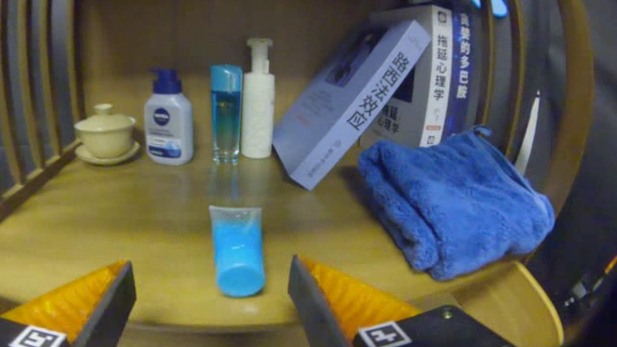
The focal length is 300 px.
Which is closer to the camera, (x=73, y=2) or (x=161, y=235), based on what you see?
(x=161, y=235)

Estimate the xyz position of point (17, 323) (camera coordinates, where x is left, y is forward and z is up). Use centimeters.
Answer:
(8.4, 5.1, -6.0)

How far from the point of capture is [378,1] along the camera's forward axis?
1.457ft

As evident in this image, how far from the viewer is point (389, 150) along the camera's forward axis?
0.30 metres

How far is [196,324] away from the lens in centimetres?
15.9

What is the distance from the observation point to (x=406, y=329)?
0.09 metres

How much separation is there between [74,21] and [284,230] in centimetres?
47.5

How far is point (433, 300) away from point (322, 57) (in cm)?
42.2

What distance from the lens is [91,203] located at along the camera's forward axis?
0.847ft

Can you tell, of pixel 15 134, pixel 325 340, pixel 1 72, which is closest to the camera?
pixel 325 340

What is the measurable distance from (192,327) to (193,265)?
63 mm

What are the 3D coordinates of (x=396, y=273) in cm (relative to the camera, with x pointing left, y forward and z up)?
(-7.6, 22.9, -9.1)

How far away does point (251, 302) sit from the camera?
18.6cm

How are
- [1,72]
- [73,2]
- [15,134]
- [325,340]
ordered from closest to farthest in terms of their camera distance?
[325,340]
[1,72]
[15,134]
[73,2]

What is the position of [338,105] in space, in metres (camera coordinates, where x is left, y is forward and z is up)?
(-0.038, 0.353, 0.090)

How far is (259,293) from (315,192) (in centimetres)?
18.0

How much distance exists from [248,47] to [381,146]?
0.917 ft

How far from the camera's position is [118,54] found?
14.93 inches

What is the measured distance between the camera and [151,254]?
21.0cm

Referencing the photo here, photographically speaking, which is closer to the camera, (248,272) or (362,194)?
(248,272)

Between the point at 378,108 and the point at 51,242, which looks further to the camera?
the point at 378,108

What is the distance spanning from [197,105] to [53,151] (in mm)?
241

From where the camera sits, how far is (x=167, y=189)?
0.32m
